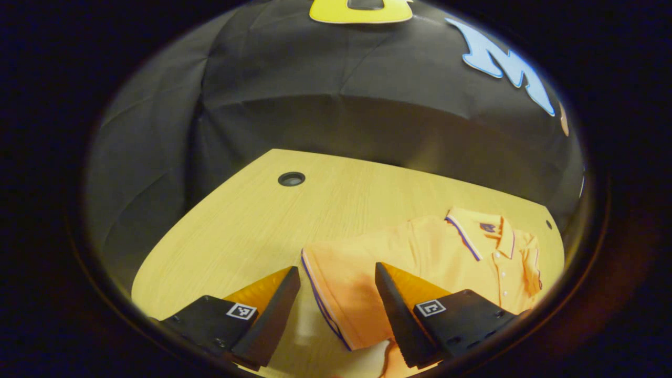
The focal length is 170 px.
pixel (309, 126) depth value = 42 cm
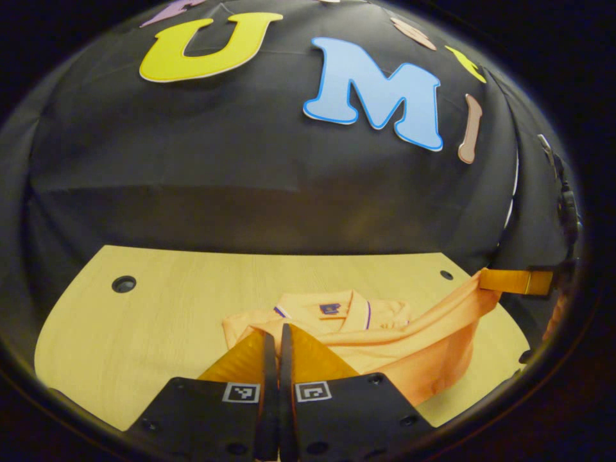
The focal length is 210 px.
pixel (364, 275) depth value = 48 cm
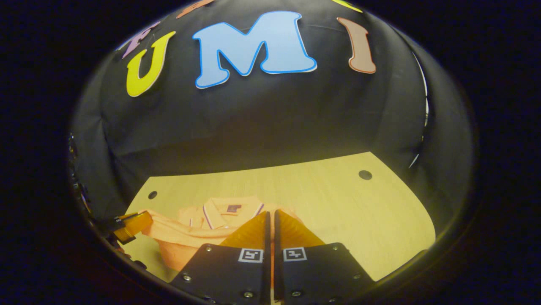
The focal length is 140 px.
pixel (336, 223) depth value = 26 cm
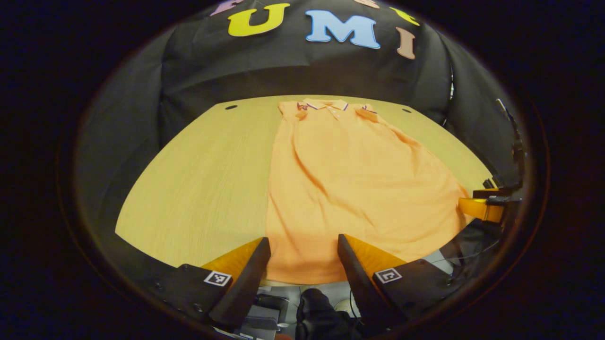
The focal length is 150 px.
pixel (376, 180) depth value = 22 cm
